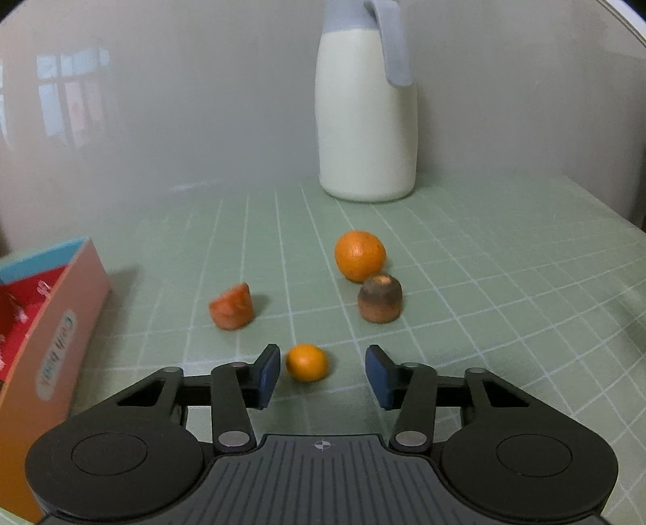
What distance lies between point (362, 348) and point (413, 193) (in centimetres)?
26.1

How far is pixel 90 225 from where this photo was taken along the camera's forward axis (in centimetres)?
39.2

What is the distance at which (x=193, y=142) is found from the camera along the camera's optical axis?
0.379 metres

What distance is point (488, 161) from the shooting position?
17.82 inches

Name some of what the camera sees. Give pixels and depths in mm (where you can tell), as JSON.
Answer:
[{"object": "grey lid", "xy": [347, 16]}, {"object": "brown fruit", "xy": [380, 298], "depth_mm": 181}, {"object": "small orange fruit", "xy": [307, 362], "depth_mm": 150}, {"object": "red box", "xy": [53, 343]}]

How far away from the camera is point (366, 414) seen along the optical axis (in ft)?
0.459

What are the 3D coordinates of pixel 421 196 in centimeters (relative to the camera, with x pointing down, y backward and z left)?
(-10.5, -35.9, -12.6)

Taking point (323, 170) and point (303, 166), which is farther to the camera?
point (303, 166)

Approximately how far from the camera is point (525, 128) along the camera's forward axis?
1.374 ft

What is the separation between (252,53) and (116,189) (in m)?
0.299

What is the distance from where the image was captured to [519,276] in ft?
0.719

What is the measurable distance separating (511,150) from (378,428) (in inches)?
21.50

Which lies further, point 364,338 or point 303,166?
point 303,166

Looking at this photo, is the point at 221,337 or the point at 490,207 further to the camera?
the point at 490,207

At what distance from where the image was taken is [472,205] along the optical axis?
33.7 centimetres

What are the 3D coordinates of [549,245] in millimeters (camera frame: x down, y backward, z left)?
(-36, -256, -245)

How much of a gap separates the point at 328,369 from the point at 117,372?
144 millimetres

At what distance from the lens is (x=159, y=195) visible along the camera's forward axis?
1.357ft
